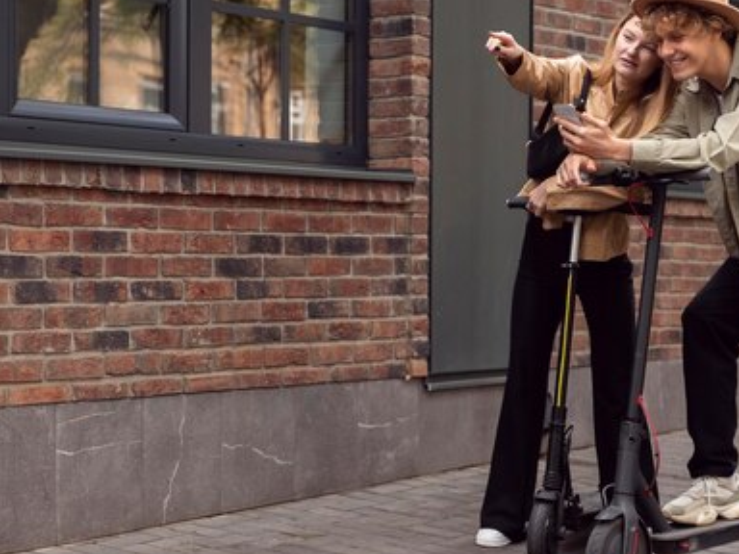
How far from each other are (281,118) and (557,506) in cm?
232

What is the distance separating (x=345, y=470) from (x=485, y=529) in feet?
3.79

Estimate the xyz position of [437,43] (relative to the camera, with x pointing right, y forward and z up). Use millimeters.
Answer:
(296, 7419, 1013)

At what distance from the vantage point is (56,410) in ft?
19.4

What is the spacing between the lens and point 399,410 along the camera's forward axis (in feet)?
23.8

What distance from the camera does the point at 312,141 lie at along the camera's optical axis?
720 centimetres

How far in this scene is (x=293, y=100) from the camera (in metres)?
7.12

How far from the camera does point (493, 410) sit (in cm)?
779

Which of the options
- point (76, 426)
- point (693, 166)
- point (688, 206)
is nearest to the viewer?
point (693, 166)

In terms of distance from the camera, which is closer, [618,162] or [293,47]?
[618,162]

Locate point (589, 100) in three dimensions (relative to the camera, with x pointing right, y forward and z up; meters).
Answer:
(0.73, 5.68, 0.58)

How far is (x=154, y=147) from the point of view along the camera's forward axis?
6408 mm

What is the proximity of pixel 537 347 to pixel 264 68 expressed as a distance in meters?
1.85

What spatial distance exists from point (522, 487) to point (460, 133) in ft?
6.92

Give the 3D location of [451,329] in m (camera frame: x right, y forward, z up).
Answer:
(0.36, 7.53, -0.23)

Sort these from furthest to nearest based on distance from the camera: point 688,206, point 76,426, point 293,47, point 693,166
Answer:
point 688,206, point 293,47, point 76,426, point 693,166

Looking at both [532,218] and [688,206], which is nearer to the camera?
[532,218]

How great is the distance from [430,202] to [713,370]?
2099 millimetres

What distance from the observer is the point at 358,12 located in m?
7.37

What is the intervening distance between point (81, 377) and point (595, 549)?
79.1 inches

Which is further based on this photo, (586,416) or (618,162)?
(586,416)

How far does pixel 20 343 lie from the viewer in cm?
581

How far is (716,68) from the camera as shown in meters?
5.28
